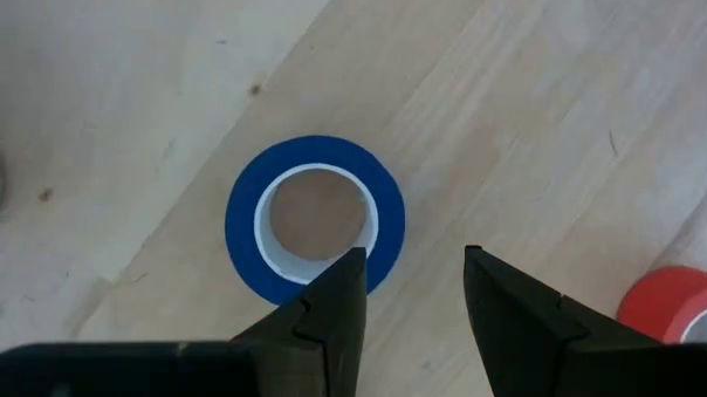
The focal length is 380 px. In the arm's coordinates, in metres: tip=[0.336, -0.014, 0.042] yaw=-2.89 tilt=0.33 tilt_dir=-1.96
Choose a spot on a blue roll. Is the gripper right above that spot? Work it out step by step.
Blue roll: at (316, 218)
Spot straight below the gripper: (393, 242)
Error right in the picture ≈ -0.025 m
Error up in the picture ≈ 0.006 m
Picture right, in the arm's axes = (cos(yaw), sin(yaw)) = (cos(-2.89), sin(-2.89)) = (-0.969, -0.249)
Picture up, in the arm's axes = (-sin(yaw), cos(yaw)) = (0.249, -0.969)
Move = error right × picture right + error up × picture up = -0.025 × (-0.969, -0.249) + 0.006 × (0.249, -0.969) = (0.026, 0.000) m
Goal = tip + move = (0.336, -0.014) + (0.026, 0.000) = (0.362, -0.014) m
Distance to move = √(0.026² + 0.000²) = 0.026 m
Lined up (within 0.02 m)? 0.026 ≥ 0.02, so no
